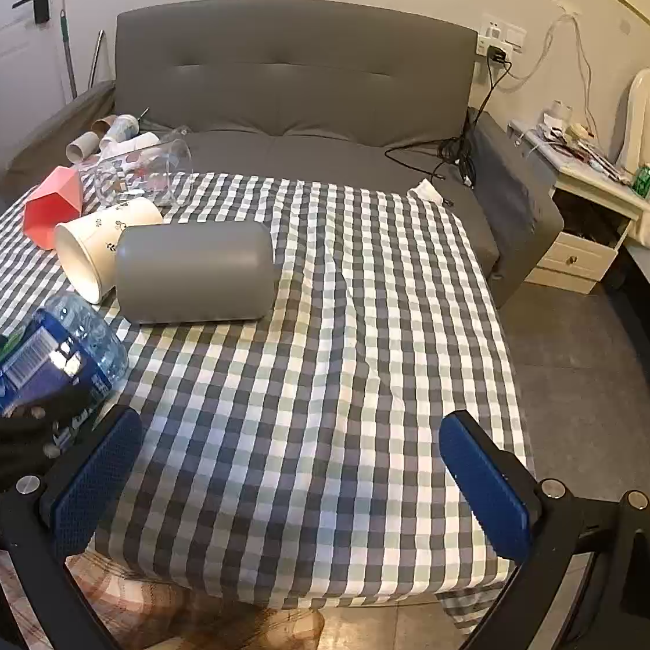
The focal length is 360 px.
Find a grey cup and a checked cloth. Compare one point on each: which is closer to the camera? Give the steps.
Grey cup: at (194, 272), depth ~ 21.8 cm
Checked cloth: at (350, 351), depth ~ 24.2 cm
Comparison: 21.8 < 24.2
Answer: grey cup
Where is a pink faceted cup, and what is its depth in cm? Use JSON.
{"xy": [53, 206], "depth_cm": 28.7}
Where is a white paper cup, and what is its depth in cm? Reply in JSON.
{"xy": [101, 250], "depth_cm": 23.4}
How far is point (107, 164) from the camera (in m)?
0.323
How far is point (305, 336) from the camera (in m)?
0.256
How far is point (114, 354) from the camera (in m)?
0.188
